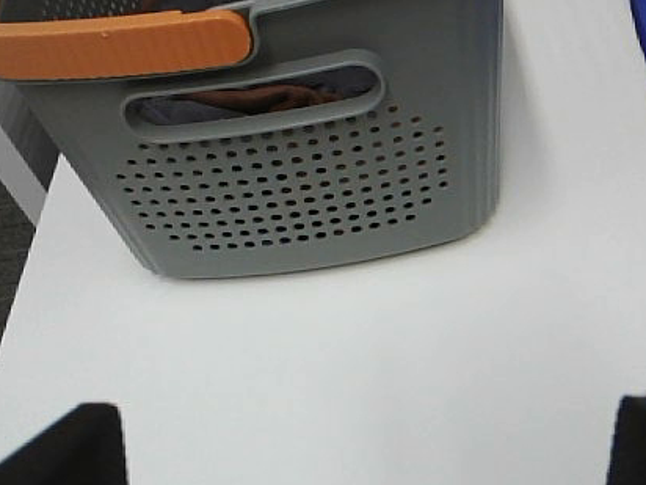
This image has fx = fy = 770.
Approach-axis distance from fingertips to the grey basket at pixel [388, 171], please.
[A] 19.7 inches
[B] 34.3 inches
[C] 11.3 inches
C
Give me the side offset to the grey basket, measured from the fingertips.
0.6 inches right
